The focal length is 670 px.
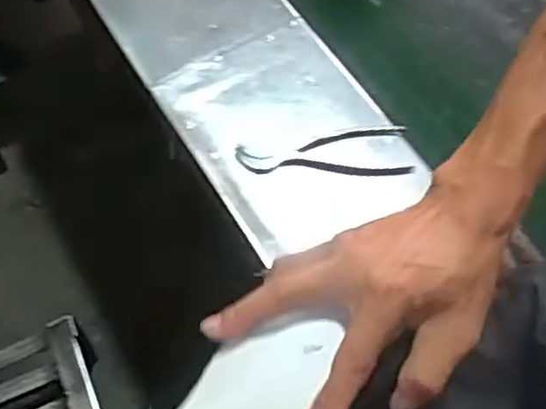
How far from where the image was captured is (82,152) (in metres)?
1.360

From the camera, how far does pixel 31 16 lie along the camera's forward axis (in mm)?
1266

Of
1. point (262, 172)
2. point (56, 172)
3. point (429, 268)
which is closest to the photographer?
point (429, 268)

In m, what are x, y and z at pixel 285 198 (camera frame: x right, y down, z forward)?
(0.012, -0.008, 0.761)

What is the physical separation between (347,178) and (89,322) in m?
0.795

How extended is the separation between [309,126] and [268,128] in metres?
0.048

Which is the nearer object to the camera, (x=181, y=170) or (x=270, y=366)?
(x=270, y=366)

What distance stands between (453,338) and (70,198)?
1.073 metres

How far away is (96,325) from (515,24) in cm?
94.5

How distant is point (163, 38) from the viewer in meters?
0.839

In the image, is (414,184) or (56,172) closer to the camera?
(414,184)

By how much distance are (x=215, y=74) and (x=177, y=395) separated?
0.747m

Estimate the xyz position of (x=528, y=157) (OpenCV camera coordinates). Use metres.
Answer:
(0.156, -0.031, 0.437)

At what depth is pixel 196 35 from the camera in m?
0.850

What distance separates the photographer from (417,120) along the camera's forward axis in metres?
0.812

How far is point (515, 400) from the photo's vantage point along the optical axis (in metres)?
0.510

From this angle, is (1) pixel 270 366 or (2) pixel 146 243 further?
(2) pixel 146 243

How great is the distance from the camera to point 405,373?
41.9 cm

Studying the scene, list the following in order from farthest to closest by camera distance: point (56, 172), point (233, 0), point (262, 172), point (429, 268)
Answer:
point (56, 172) > point (233, 0) > point (262, 172) > point (429, 268)

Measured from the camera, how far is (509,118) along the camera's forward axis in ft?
1.466

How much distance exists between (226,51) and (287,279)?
479 millimetres

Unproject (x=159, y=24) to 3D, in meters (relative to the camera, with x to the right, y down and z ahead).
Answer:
(-0.148, -0.235, 0.847)

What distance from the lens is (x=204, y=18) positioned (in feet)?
2.843
